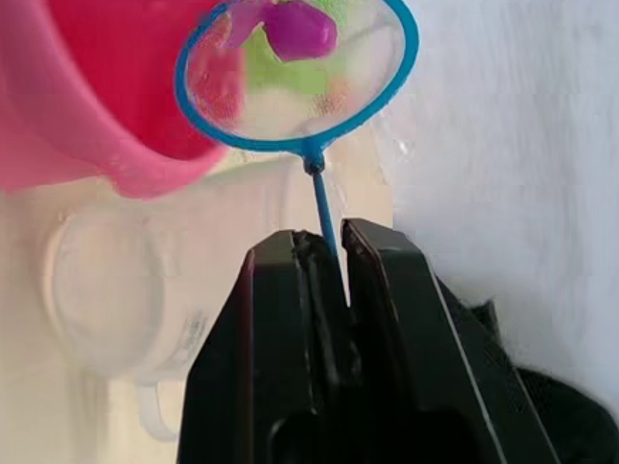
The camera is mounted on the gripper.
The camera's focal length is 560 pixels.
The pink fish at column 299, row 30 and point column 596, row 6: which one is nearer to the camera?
the pink fish at column 299, row 30

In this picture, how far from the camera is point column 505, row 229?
approx. 77.4 cm

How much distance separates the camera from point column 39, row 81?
approx. 13.2 cm

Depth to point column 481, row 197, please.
approx. 75.6 cm

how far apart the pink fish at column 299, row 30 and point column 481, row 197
approx. 62.7 cm

